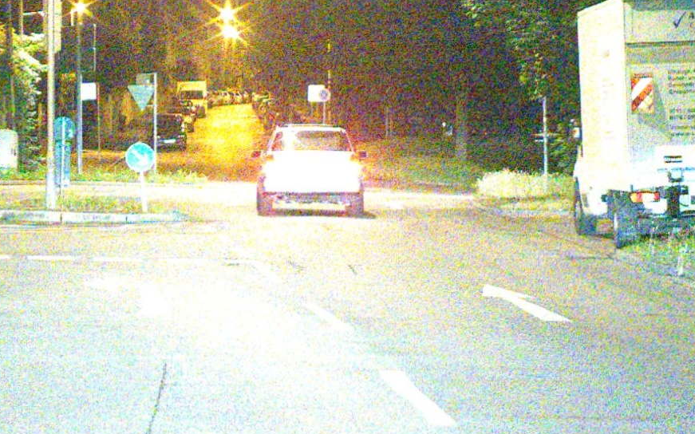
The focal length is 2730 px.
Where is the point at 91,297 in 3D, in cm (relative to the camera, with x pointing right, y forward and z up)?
(-215, 2291, -67)

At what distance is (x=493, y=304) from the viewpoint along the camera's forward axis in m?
23.1

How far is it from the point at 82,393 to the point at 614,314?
817 cm

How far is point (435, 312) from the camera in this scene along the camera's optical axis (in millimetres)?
22478

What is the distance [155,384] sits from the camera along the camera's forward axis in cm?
1575

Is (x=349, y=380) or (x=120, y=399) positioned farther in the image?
(x=349, y=380)

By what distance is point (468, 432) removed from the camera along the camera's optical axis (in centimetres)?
1372

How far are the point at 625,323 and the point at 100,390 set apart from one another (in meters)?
7.14

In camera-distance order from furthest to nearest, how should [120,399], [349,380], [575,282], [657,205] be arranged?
1. [657,205]
2. [575,282]
3. [349,380]
4. [120,399]

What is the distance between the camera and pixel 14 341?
60.9ft

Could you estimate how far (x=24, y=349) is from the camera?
17912 mm

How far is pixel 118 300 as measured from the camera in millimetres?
22705

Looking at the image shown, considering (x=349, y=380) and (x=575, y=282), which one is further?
(x=575, y=282)

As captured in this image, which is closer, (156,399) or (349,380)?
(156,399)

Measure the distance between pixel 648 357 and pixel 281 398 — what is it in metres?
3.75

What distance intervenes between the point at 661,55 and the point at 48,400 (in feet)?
58.1

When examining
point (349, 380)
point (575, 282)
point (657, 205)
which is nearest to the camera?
point (349, 380)

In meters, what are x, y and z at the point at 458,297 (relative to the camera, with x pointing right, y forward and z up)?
(0.97, 24.13, -0.70)

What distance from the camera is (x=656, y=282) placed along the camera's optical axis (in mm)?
27077

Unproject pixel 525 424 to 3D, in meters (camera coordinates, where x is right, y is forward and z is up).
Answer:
(0.91, 14.11, -1.06)

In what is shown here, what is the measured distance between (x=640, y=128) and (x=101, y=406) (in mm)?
18791

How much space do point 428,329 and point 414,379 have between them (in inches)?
146

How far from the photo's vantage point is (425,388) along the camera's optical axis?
15935mm
